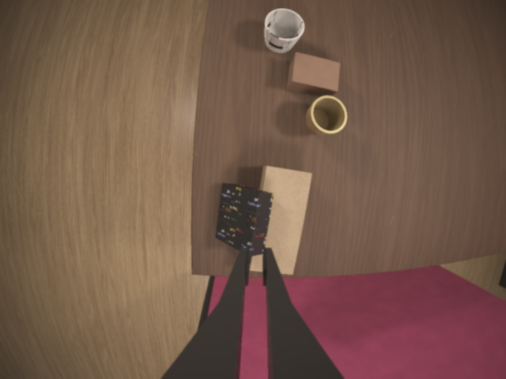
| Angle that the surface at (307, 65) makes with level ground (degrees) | 0 deg |
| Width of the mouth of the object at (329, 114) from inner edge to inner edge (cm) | 4 centimeters |
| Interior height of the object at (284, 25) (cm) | 4 centimeters |
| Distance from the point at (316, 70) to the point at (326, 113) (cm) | 6 centimeters |
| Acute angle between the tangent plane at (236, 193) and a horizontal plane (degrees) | 51 deg |
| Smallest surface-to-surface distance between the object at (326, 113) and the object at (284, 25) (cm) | 8 centimeters |
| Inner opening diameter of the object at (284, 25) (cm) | 5 centimeters |
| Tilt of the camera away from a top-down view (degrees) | 7 deg |
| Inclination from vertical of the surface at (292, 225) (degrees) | 90 deg |
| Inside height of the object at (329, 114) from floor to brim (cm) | 4 centimeters |
